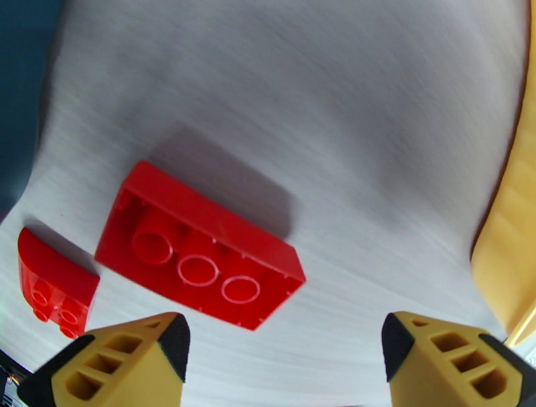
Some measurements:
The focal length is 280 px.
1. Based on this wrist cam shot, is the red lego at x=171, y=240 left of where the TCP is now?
yes
